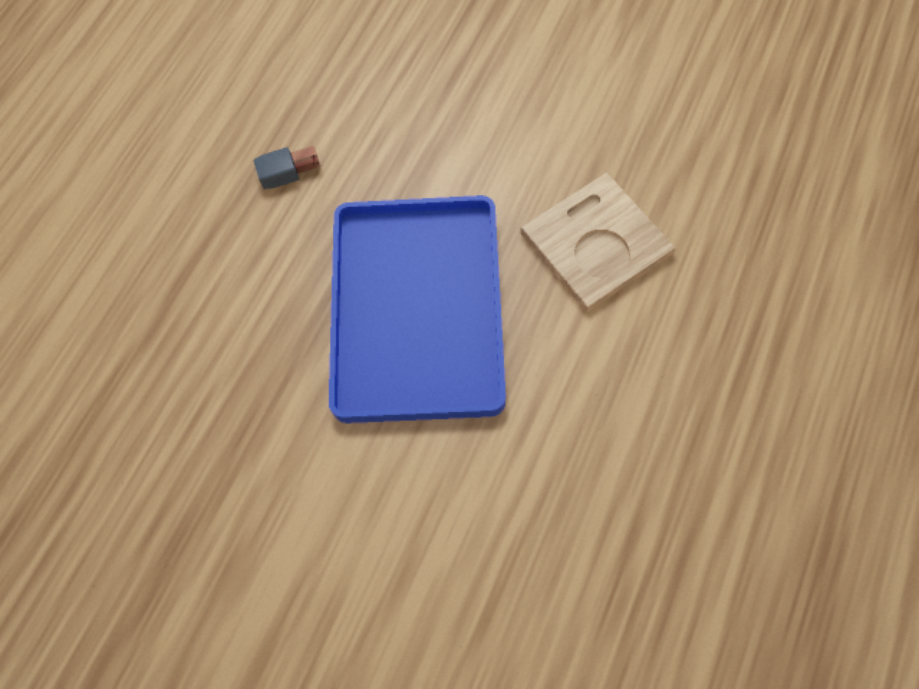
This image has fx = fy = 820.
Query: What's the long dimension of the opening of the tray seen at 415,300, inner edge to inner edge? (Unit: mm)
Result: 126
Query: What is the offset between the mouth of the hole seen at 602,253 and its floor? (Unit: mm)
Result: 4
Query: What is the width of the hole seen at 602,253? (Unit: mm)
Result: 32
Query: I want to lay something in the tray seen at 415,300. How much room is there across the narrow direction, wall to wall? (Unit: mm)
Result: 89
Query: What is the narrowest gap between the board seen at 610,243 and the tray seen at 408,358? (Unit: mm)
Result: 14
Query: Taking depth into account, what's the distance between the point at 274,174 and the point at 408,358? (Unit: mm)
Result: 142
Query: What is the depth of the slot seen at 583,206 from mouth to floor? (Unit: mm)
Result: 4
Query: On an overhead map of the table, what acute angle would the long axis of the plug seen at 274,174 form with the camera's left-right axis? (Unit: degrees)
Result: 19
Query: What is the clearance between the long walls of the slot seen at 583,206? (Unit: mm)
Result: 7
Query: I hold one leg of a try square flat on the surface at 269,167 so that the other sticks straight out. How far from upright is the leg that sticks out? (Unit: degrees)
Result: 2
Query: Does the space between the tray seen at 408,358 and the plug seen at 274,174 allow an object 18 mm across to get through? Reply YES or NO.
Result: YES.
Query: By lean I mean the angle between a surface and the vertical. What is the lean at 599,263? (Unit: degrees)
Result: 90
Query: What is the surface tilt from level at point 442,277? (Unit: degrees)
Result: 0
